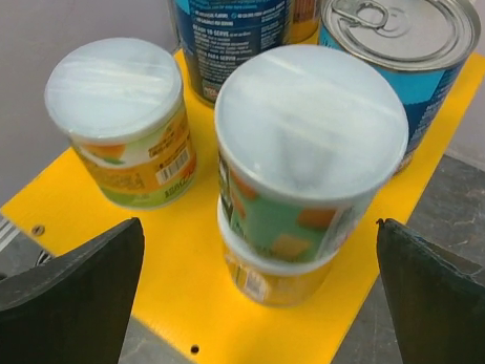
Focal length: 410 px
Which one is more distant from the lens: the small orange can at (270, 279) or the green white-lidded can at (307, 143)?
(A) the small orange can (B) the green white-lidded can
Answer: (A)
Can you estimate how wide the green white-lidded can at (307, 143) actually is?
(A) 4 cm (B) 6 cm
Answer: (B)
